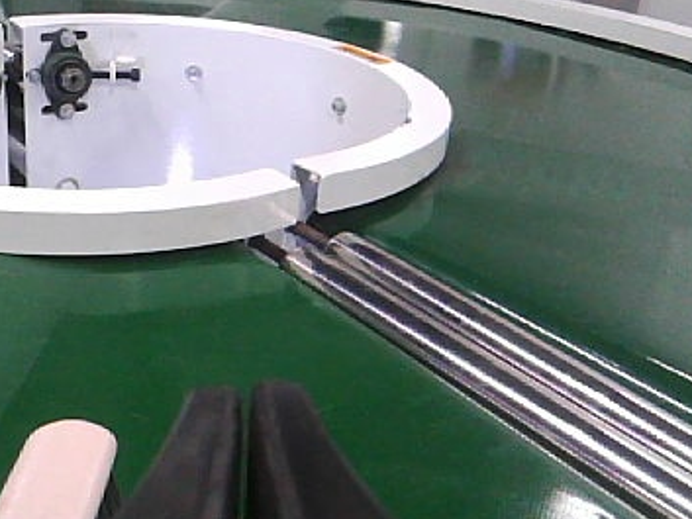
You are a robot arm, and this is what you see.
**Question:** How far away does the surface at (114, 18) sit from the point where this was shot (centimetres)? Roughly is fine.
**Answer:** 113 centimetres.

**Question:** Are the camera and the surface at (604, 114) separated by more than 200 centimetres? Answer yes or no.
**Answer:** No.

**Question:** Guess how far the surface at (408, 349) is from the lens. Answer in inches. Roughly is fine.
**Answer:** 23 inches.

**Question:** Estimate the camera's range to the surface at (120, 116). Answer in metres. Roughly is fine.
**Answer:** 1.15 metres.

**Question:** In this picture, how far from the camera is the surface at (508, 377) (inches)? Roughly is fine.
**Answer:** 23 inches.

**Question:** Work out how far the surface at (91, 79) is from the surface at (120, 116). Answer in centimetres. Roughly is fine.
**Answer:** 6 centimetres.

